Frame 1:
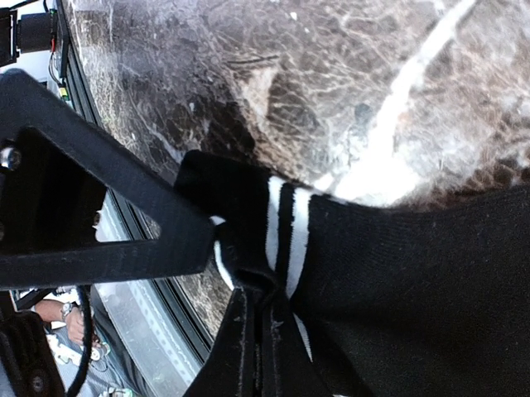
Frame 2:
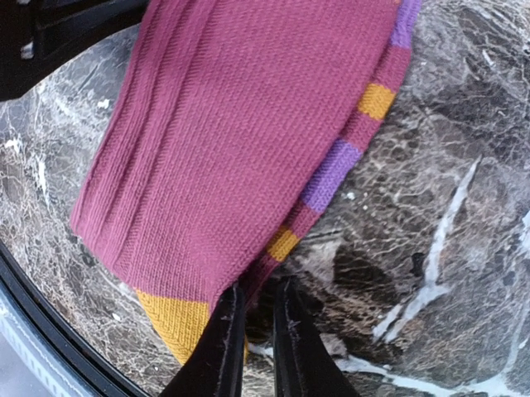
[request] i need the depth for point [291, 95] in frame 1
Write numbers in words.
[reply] seventy-one millimetres
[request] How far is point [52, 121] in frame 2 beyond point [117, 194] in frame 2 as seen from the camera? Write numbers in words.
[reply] thirty millimetres
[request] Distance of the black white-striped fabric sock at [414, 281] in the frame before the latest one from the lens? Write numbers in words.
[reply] fifty-five millimetres
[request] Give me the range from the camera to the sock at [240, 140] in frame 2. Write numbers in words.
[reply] eighty-four millimetres
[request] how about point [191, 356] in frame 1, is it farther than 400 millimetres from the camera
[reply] no
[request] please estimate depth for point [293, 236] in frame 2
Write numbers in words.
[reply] eighty-nine millimetres
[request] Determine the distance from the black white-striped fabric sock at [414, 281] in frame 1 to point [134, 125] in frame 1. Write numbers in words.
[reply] one hundred fifty-seven millimetres
